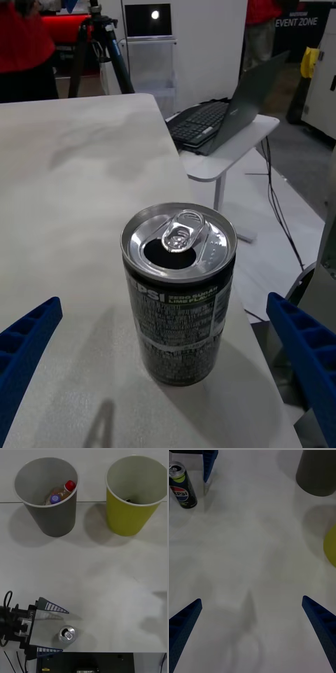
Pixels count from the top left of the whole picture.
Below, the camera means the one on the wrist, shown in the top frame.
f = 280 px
Query: Could a parallel gripper set to 4 inches close around the black can near (179, 293)? Yes or no?
Result: Yes
Query: What's the camera's distance to the black can near (179, 293)? Tell me briefly.
Result: Measured from the camera, the black can near (179, 293) is 4.3 inches away.
